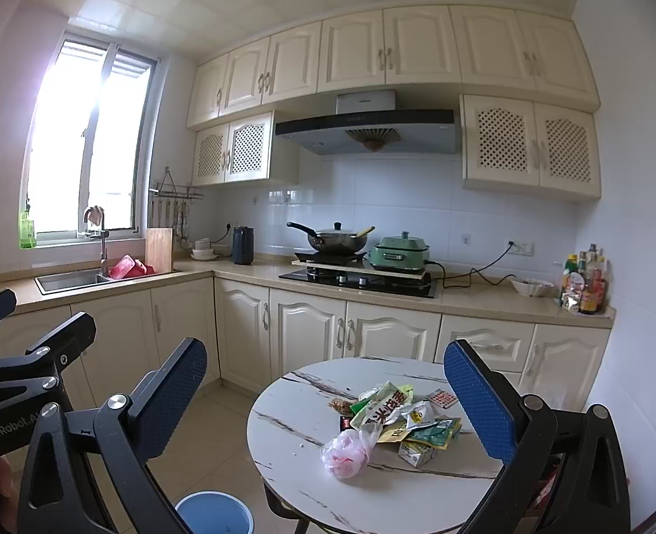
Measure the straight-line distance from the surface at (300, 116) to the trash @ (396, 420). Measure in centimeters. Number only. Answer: 176.0
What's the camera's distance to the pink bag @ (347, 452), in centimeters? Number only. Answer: 36.3
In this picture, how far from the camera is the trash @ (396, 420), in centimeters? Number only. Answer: 44.9
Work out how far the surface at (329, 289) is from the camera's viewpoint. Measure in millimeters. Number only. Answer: 1239
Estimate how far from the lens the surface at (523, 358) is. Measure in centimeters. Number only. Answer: 91.4
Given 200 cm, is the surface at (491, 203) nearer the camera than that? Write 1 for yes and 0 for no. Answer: 1
